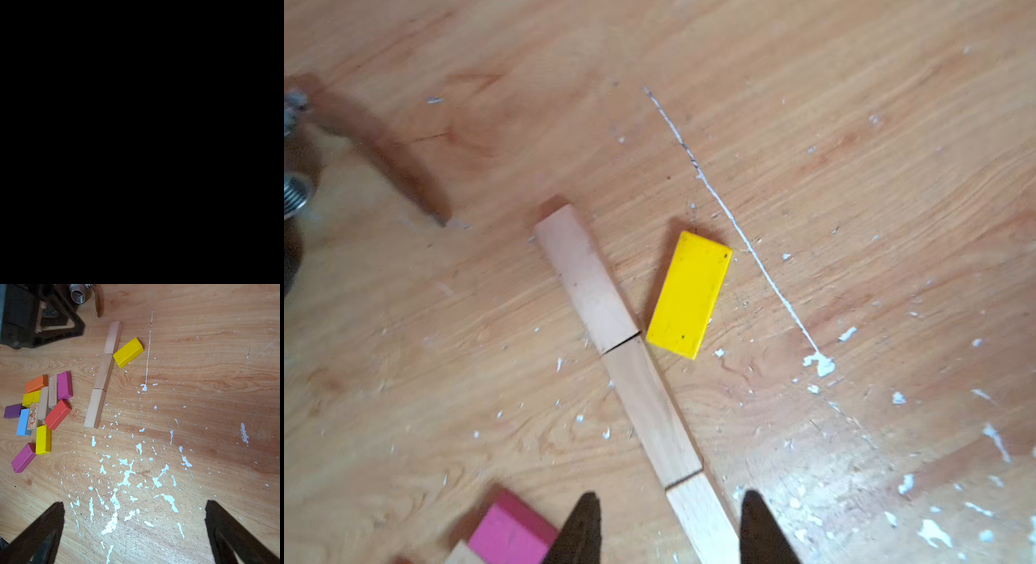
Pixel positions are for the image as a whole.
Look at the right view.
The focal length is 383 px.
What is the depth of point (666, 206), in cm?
21.6
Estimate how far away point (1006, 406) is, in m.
0.207
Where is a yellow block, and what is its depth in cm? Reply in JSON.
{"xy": [688, 293], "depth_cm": 20.4}
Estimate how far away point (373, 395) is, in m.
0.231
